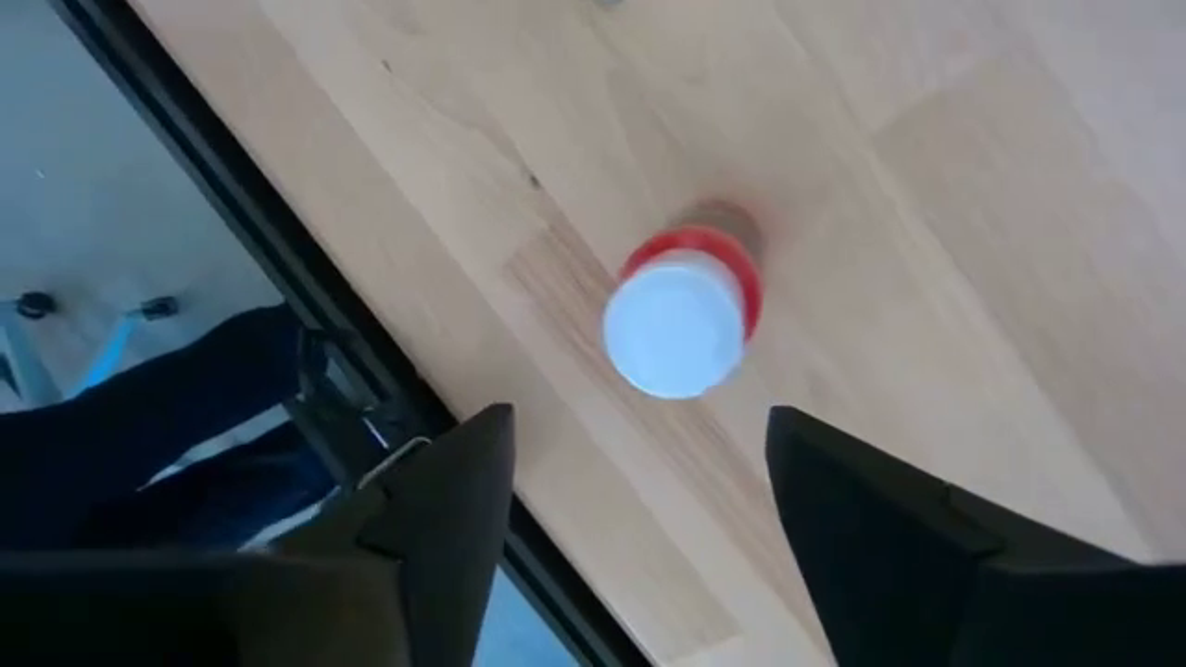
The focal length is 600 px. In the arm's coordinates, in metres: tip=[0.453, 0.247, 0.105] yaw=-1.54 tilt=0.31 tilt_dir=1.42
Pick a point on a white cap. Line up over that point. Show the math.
White cap: at (673, 327)
Going straight down, the gripper lands at: (662, 402)
Error right in the picture ~ 0.001 m
Error up in the picture ~ 0.016 m
Picture right, in the arm's axes = (cos(yaw), sin(yaw)) = (cos(-1.54), sin(-1.54)) = (0.031, -1.000)
Picture up, in the arm's axes = (-sin(yaw), cos(yaw)) = (1.000, 0.031)
Move = error right * picture right + error up * picture up = 0.001 * (0.031, -1.000) + 0.016 * (1.000, 0.031) = (0.016, -0.001) m
New position = tip + move = (0.453, 0.247) + (0.016, -0.001) = (0.469, 0.246) m
Length of the move = sqrt(0.016**2 + (-0.001)**2) = 0.016 m
Already lined up (within 0.02 m)? 0.016 < 0.02, so yes
